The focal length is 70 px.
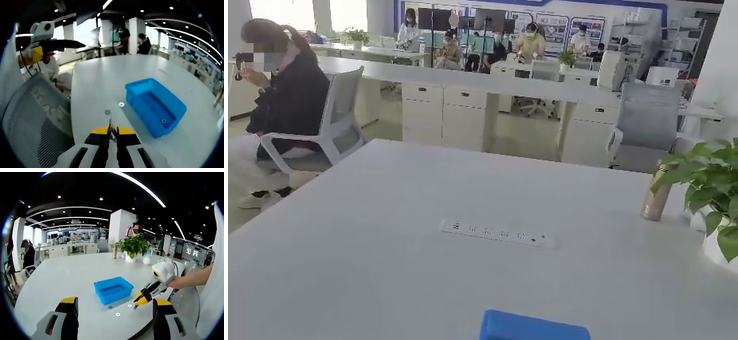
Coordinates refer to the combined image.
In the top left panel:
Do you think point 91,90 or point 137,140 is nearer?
point 137,140

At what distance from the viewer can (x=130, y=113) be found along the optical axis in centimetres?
19.6

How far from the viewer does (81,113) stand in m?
0.194

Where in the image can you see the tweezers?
[110,126]

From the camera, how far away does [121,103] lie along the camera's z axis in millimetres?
227

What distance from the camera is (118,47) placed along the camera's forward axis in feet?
6.389

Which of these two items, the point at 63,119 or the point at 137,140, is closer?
the point at 137,140

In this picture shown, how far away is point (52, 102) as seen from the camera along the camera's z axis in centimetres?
17.2

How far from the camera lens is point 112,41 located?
5.128 feet

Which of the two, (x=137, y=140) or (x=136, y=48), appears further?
(x=136, y=48)

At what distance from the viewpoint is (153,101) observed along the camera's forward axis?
220 millimetres

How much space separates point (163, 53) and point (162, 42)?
2958 mm

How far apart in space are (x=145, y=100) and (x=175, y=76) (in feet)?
1.328

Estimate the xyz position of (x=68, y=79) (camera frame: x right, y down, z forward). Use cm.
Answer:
(-54.6, -12.9, 78.2)

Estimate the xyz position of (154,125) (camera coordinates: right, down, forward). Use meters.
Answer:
(0.087, 0.074, 0.123)

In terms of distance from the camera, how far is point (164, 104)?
19.8 cm

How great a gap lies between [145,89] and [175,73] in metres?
0.453

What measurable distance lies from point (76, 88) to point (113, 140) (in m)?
0.248
